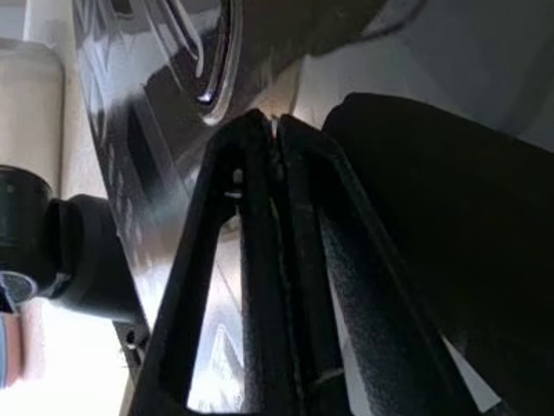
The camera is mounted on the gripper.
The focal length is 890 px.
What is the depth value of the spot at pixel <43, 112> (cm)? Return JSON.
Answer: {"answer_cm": 100.7}
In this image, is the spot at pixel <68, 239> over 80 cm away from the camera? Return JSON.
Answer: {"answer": false}
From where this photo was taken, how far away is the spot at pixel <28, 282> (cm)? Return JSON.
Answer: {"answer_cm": 56.0}
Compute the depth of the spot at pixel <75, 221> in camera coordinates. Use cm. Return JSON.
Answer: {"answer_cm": 58.4}
